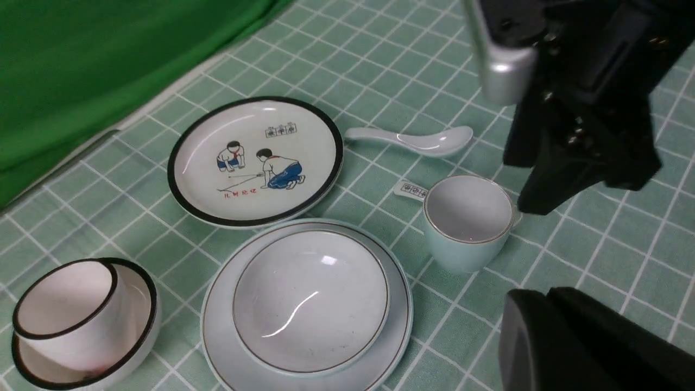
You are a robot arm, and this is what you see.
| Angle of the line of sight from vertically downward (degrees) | 38° |
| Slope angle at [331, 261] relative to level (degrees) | 49° |
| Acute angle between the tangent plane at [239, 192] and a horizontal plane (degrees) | 1° |
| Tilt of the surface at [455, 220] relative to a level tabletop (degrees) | 56° |
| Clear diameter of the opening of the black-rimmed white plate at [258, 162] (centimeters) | 17.6 cm |
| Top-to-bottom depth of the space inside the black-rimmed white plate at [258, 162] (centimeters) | 1.8 cm |
